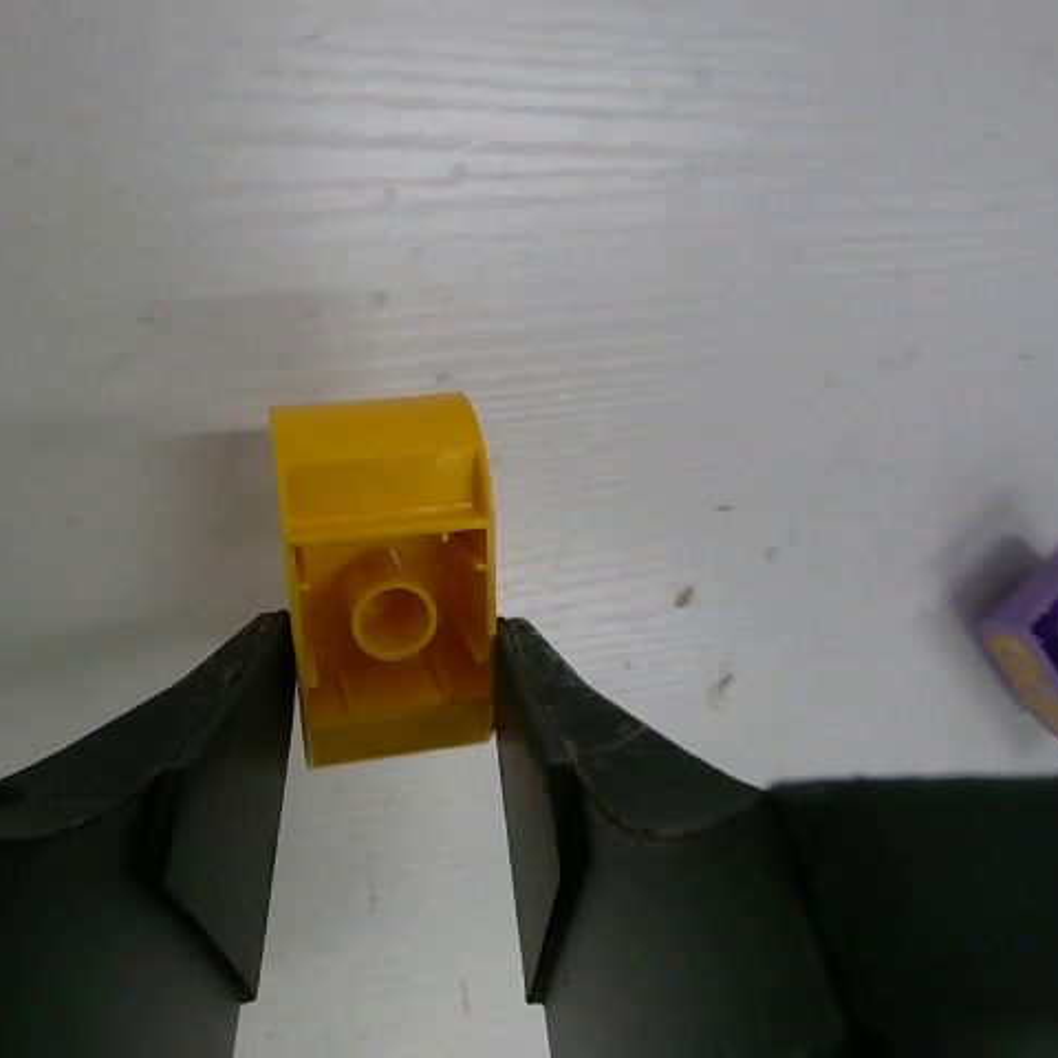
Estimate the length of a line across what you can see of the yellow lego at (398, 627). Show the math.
Real span ≈ 5.7 cm
Opposite edges: (375, 402), (412, 751)
Span in pixels = sqrt((412 - 375)^2 + (751 - 402)^2) = 351 px
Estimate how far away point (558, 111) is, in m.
0.169
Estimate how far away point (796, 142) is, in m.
0.183
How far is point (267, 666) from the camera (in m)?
0.123
